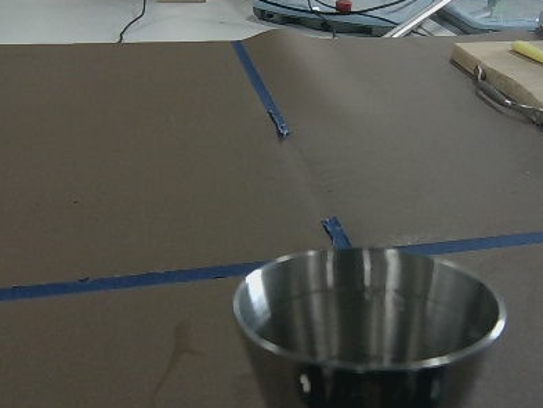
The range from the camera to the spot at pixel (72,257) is 34 centimetres.
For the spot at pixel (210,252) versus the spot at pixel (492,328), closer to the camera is the spot at pixel (492,328).
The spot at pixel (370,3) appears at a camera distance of 115 centimetres.
